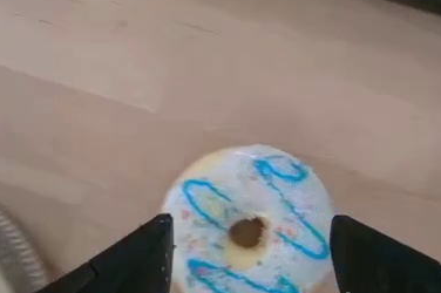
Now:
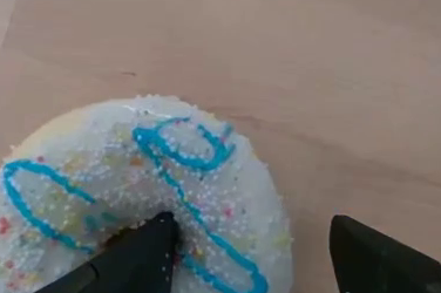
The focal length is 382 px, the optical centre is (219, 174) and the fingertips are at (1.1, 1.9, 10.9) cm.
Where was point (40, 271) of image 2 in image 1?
[204, 239]
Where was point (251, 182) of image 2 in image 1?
[319, 190]
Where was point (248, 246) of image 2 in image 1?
[321, 228]
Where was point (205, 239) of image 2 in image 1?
[298, 224]
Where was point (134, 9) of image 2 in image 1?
[236, 89]
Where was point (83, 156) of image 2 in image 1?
[225, 176]
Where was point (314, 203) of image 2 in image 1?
[351, 205]
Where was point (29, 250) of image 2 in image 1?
[198, 228]
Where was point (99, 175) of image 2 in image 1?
[234, 186]
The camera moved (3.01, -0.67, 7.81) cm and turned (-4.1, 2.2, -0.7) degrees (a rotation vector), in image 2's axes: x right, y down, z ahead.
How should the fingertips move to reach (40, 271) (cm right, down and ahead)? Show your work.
Same point in image 1: (204, 239)
Lens distortion: small
Corrected for the turn = (204, 239) rotated by (4.1, -2.2, 0.7) degrees = (189, 211)
Disparity in x = 189 - 40 = 149 px
Pixels from centre = 189 - 219 = -30 px
Depth = (focal length · move right - pixels from centre · move ahead) / disparity = (382 · 3.01 - (-30) · 7.81) / 149 = (1149.82 - (-234.3)) / 149 = 1384.12 / 149 = 9.3 cm
Right of the camera = (x - centre x) · depth / focal length = (40 - 219) · 9.3 / 382 = -4.4 cm
Down from the camera = (y - centre y) · depth / focal length = (271 - 174) · 9.3 / 382 = 2.4 cm
From the fingertips = (right, down, depth) - fingertips = (-4.4, 2.4, 9.3) - (1.1, 1.9, 10.9) = (-5.5, 0.5, -1.6) cm
Between the fingers? no
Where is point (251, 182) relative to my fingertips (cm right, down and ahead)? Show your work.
Same point in image 1: (319, 190)
Lens distortion: small
Corrected for the turn = (319, 190) rotated by (4.1, -2.2, 0.7) degrees = (303, 164)
Disparity in x = 303 - 251 = 52 px
Pixels from centre = 303 - 219 = 84 px
Depth = (focal length · move right - pixels from centre · move ahead) / disparity = (382 · 3.01 - 84 · 7.81) / 52 = (1149.82 - 656.04) / 52 = 493.78 / 52 = 9.5 cm
Right of the camera = (x - centre x) · depth / focal length = (251 - 219) · 9.5 / 382 = 0.8 cm
Down from the camera = (y - centre y) · depth / focal length = (182 - 174) · 9.5 / 382 = 0.2 cm
From the fingertips = (right, down, depth) - fingertips = (0.8, 0.2, 9.5) - (1.1, 1.9, 10.9) = (-0.3, -1.7, -1.4) cm
Between the fingers? no
